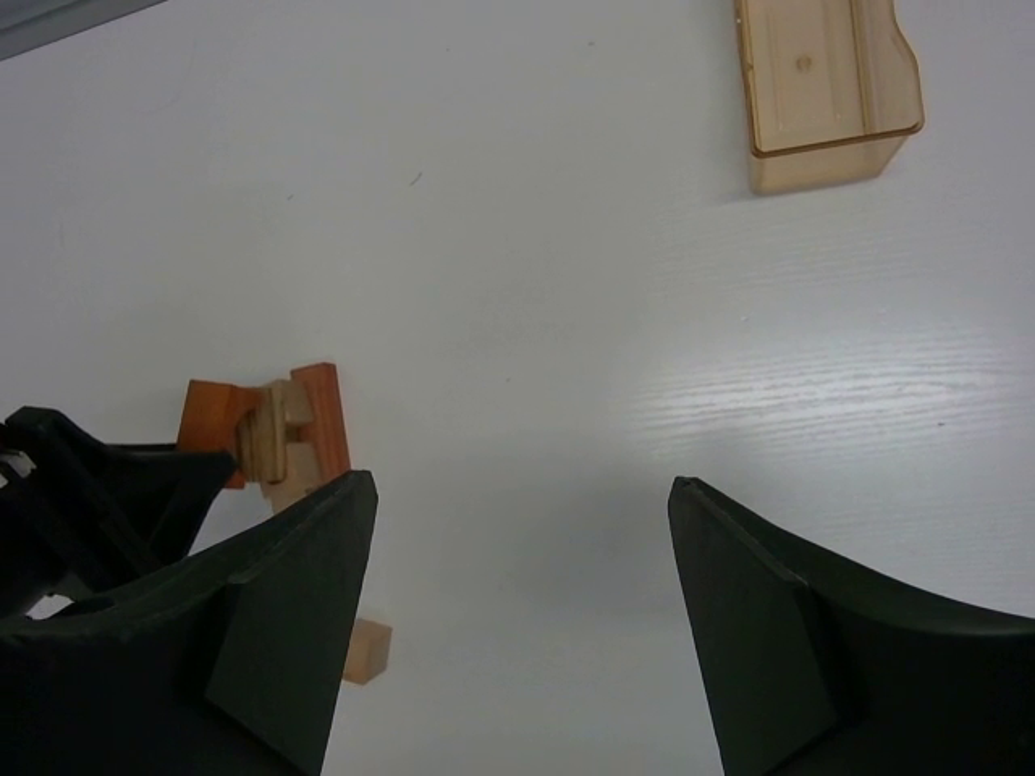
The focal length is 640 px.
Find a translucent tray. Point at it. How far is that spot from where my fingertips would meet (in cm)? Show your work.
Where the fingertips would meet: pixel (517, 488), depth ≈ 14.9 cm
Translucent tray: pixel (832, 71), depth ≈ 37.3 cm
Forward = object depth − fingertip depth = 37.3 − 14.9 = 22.4 cm
Right of the fingertips ≈ 18.2 cm
Down from the fingertips ≈ -21.3 cm
Straight-line distance = √(forward² + right² + down²) = √(22.4² + 18.2² + (-21.3)²) = 35.9 cm
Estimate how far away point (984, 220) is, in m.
0.349
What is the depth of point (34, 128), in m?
0.561
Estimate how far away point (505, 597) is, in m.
0.415
